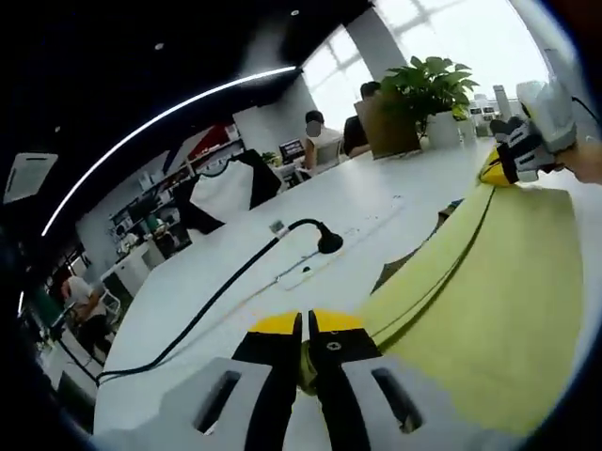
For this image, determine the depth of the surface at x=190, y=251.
61 centimeters.

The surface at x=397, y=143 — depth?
68 centimeters.

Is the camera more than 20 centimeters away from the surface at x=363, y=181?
Yes.

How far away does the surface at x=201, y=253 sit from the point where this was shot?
53 centimeters.

